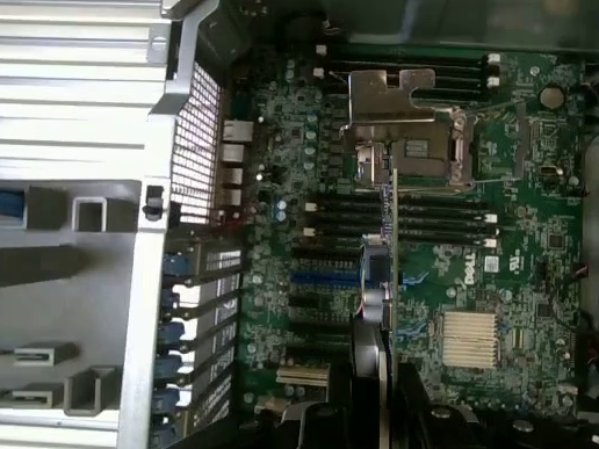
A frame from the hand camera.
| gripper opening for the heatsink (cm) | 4 |
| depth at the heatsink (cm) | 37 |
